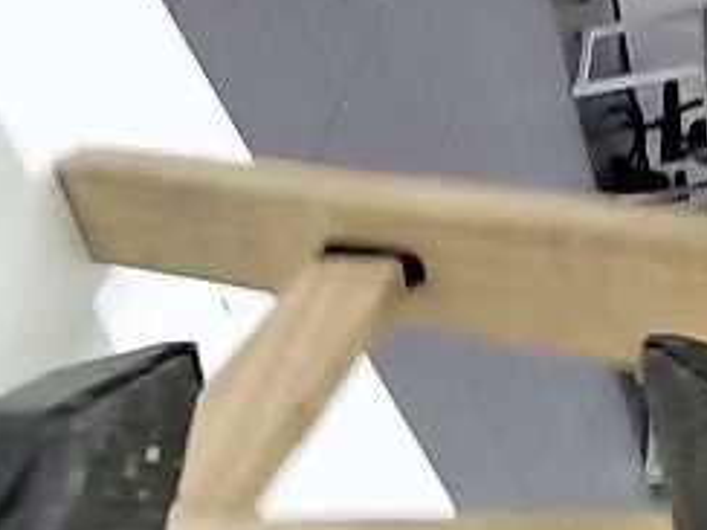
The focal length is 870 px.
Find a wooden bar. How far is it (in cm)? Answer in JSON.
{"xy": [560, 273], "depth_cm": 19.5}
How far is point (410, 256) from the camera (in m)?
0.209
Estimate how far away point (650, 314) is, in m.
0.188
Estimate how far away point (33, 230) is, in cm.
23.6
